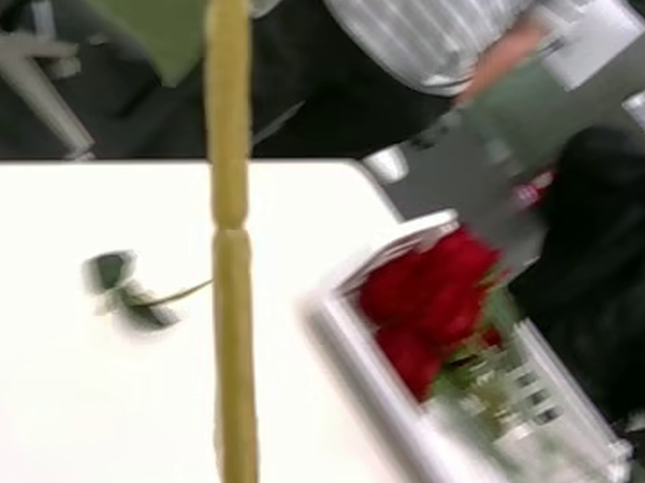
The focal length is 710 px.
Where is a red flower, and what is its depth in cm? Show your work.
Pixel: (410, 358)
Edges: (392, 327), (431, 382)
Apparent size = √((431 − 392)² + (382 − 327)²) = 67 px
Actual size ≈ 6.9 cm
Depth = focal length × actual size ÷ apparent size = 710 × 6.9 ÷ 67 = 73.1 cm
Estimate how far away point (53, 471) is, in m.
0.42
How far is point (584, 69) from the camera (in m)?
3.32
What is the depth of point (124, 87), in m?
2.31
